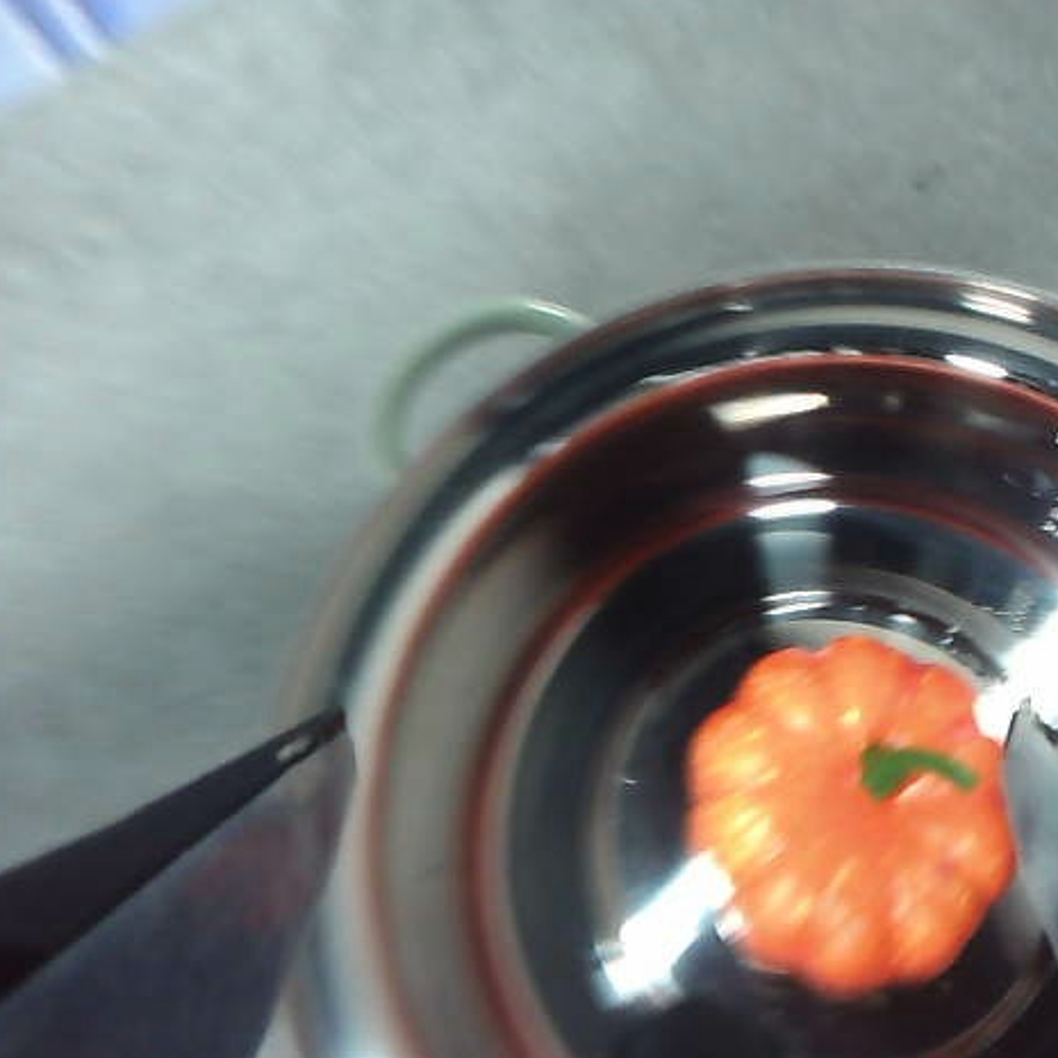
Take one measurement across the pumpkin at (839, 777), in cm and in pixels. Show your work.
Actual size ~ 7.5 cm
Endpoints: (813, 652), (885, 986)
Size in the image = sqrt((885 - 813)**2 + (986 - 652)**2) = 342 px
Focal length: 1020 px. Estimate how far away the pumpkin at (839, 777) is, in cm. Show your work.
Depth = focal length * actual size / size in the image = 1020 * 7.5 / 342 = 22.4 cm
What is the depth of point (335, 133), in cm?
46.5
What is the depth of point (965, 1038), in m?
0.274
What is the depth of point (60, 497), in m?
0.406
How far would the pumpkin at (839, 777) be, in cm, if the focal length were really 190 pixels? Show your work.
Depth = focal length * actual size / size in the image = 190 * 7.5 / 342 = 4.2 cm
